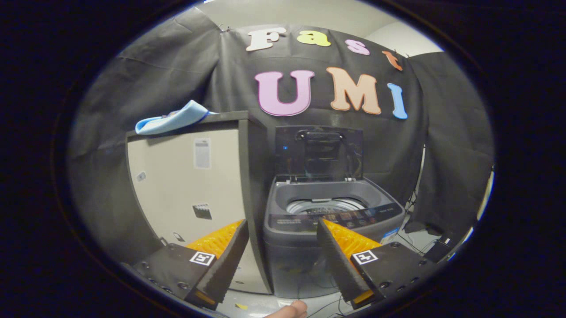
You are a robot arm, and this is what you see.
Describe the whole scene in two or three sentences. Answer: A fisheye view shows a dark top-loading washing machine with its lid open, next to a pale cabinet with a light blue cloth on top. Colorful letters spelling "Fast UMI" hang on a black curtain behind them. Two gripper fingers with yellow-orange inner surfaces reach in from the bottom, and a bit of a person's hand shows at the lower edge.
How far is the tall beige cabinet at pixel <189, 194> from me, looking through this camera? Measure in cm. Leave out the unit. Answer: 24.2
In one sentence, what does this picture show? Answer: It shows a gripper in front of an open washing machine and a pale cabinet, with a black curtain decorated with colorful letters behind them.
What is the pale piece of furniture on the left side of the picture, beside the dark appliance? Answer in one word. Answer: Cabinet
does the square black-and-white marker at pixel <202, 257> sit further than 3 centimeters away from the lens Answer: yes
Is the spot at <315, 108> nearer to the camera than the drum at pixel <326, 205>, or the other way round? Answer: drum at pixel <326, 205>
Find the distance between the spot at <303, 129> and the camera. Measure in cm. Leave out the unit. Answer: 55.4
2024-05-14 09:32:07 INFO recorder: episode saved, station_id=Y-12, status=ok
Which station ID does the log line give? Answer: Station Y-12
